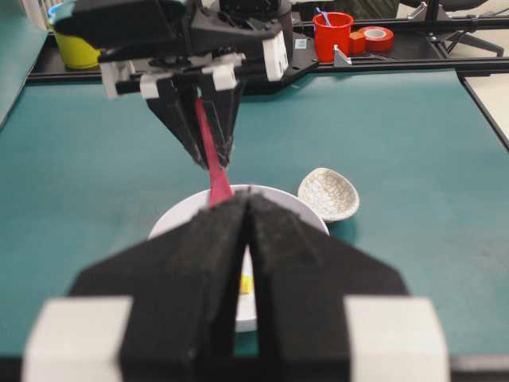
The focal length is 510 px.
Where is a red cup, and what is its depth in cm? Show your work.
Position in the image: (332, 36)
Edge pixels: (314, 37), (349, 37)
Size in pixels = 349 - 314 = 35 px
True size ≈ 5.4 cm
Distance = focal length * true size / size in pixels = 510 * 5.4 / 35 = 78.7 cm
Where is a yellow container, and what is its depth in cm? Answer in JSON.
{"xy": [75, 48], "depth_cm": 76.7}
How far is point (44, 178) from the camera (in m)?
0.576
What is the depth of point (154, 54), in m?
0.305
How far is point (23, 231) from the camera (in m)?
0.510
